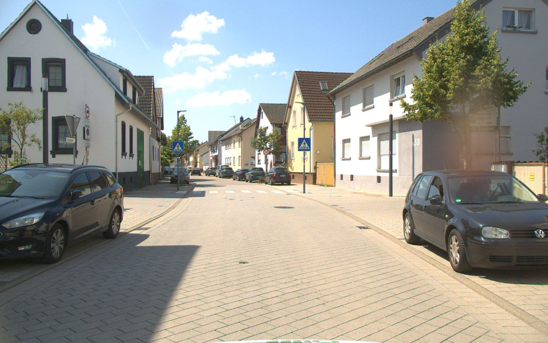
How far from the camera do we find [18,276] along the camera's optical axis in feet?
21.1

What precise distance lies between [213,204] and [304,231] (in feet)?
26.6

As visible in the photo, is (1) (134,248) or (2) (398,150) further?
(2) (398,150)

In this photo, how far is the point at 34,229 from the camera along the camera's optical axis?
262 inches

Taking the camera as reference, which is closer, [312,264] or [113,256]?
[312,264]

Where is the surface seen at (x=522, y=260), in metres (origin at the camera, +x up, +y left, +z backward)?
(-1.18, -3.30, -6.23)

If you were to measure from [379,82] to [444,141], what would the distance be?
6.11m

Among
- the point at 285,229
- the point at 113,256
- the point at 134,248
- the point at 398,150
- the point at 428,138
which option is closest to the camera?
the point at 113,256

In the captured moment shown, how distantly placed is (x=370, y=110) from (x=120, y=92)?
14.4 metres

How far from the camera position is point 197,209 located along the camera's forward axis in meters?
16.5

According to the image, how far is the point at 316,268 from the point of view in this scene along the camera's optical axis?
6.85 m

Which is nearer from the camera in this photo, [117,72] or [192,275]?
[192,275]

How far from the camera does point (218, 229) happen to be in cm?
1110

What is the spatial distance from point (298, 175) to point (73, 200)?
1405 inches

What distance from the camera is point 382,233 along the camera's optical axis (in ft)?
35.2

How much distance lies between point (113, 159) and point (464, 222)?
66.6 ft

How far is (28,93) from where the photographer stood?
76.6 feet

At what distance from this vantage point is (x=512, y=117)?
22.5 m

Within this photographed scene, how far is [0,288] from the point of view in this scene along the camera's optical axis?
5863 mm

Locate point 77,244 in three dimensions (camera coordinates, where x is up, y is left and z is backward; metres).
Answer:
(-1.27, 3.52, -8.06)

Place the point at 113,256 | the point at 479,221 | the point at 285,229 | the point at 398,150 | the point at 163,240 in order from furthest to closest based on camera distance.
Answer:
the point at 398,150 > the point at 285,229 > the point at 163,240 > the point at 113,256 > the point at 479,221

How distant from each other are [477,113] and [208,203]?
10.7 m

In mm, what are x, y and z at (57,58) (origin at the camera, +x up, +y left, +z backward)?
(5325, 11242, -23420)
